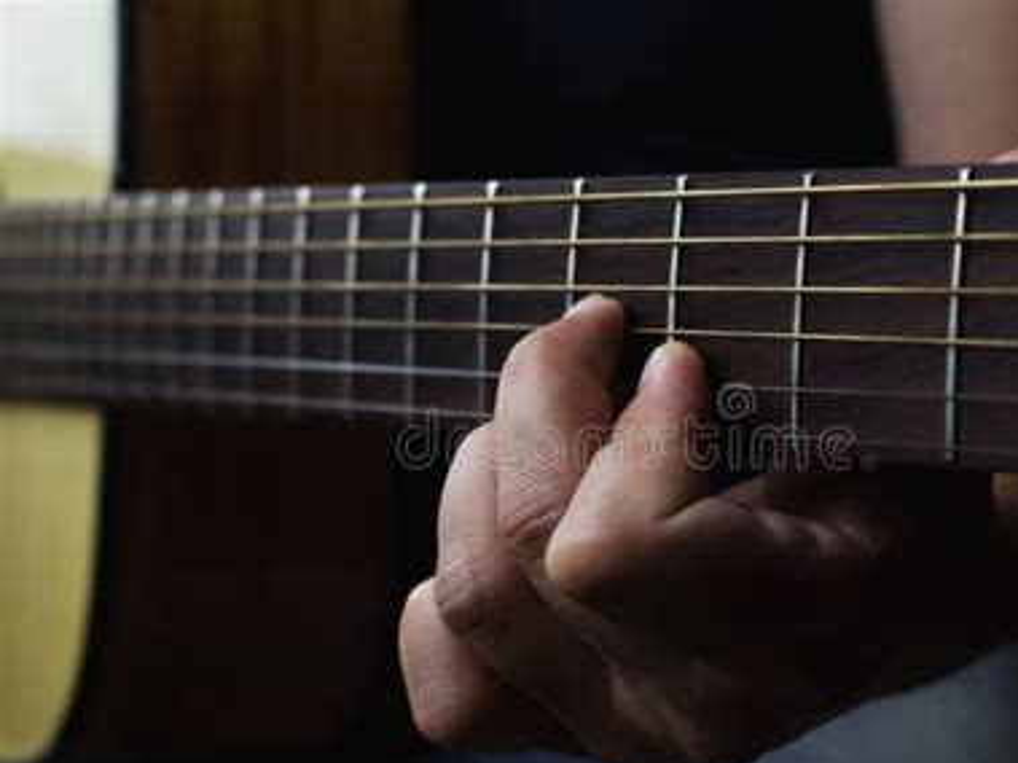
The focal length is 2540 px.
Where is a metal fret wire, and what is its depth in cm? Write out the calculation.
Position in the image: (954, 321)
Edge pixels: (949, 463), (962, 170)
Size in pixels = √((962 - 949)² + (463 - 170)²) = 293 px
True size ≈ 4.4 cm
Depth = focal length × true size / size in pixels = 2540 × 4.4 / 293 = 38.1 cm
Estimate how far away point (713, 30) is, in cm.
51.1
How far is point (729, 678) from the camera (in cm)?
41.5
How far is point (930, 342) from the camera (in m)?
0.38
